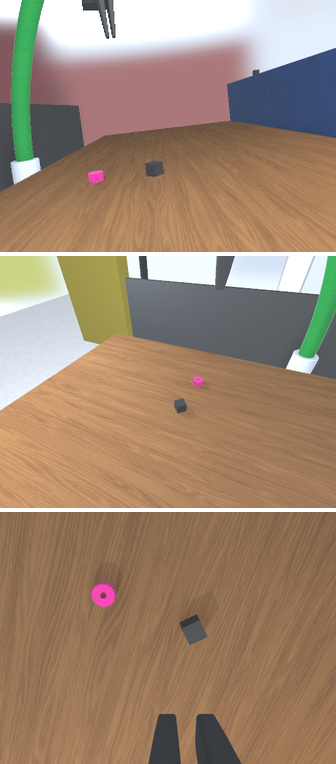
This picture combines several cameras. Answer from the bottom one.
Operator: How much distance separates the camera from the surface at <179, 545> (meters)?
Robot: 0.411 m
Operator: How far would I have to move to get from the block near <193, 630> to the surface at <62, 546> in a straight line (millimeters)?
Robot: 209 mm
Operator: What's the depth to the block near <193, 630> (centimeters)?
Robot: 42.6 cm
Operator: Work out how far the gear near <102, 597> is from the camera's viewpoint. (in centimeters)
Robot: 41.4 cm
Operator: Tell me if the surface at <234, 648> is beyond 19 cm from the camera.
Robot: Yes
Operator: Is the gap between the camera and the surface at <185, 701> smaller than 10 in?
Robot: No
